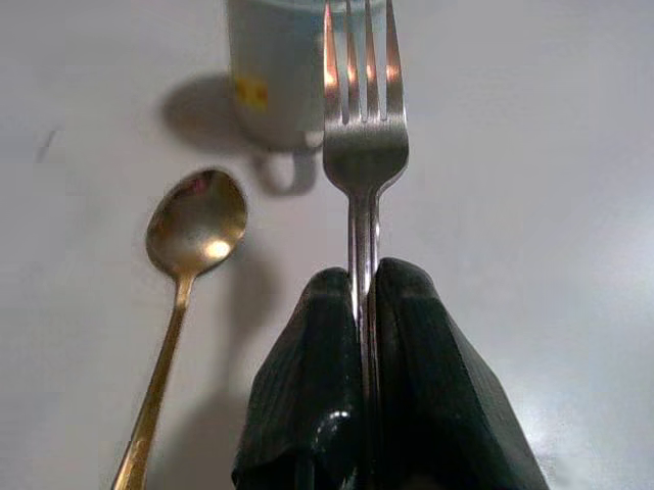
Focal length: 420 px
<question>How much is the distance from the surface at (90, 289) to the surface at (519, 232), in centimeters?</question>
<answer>Somewhere around 20.5 cm.</answer>
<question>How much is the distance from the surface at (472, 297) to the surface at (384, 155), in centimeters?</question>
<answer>Somewhere around 10.3 cm.</answer>
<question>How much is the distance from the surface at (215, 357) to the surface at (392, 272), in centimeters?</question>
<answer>Somewhere around 9.8 cm.</answer>
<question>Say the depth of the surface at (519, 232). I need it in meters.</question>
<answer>Approximately 0.215 m.</answer>
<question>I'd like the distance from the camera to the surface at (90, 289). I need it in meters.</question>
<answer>Maybe 0.171 m.</answer>
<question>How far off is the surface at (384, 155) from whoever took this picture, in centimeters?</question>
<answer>11.9 cm or so.</answer>
